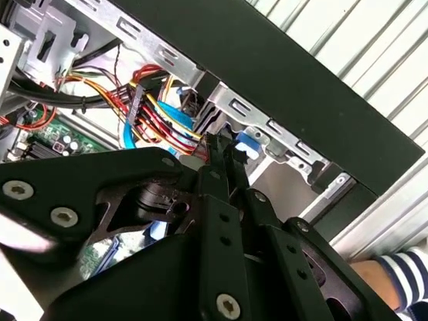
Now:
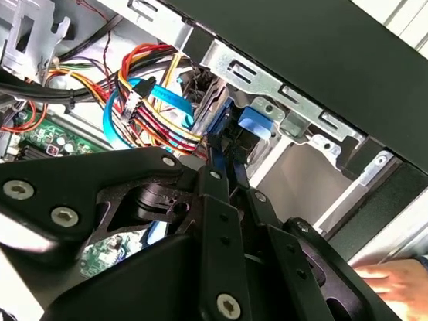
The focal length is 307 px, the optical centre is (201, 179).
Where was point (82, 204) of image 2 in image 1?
on the gripper
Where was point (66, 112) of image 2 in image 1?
[73, 113]
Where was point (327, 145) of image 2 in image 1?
[301, 165]
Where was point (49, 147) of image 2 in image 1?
[55, 144]
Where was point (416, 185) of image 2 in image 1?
[365, 200]
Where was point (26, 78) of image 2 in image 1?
[41, 82]
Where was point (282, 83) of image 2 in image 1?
[269, 119]
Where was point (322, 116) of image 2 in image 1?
[298, 144]
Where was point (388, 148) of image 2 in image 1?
[346, 172]
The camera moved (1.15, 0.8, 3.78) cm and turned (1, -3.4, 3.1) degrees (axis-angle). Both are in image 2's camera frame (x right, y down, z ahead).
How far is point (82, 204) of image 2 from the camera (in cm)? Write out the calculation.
In image 1: it moves with the camera, so can't triangulate
Depth by eye ≈ 7.4 cm
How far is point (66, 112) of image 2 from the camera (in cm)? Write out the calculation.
In image 1: (73, 113)
Lens distortion: small
Corrected for the turn = (73, 113) rotated by (-1, 3.4, -3.1) degrees = (91, 126)
Disparity in x = 91 - 66 = 25 px
Pixels from centre = 91 - 201 = -110 px
Depth = (focal length * move right - pixels from centre * move ahead) / disparity = (307 * 1.15 - (-110) * 3.78) / 25 = (353.05 - (-415.8)) / 25 = 768.85 / 25 = 30.8 cm
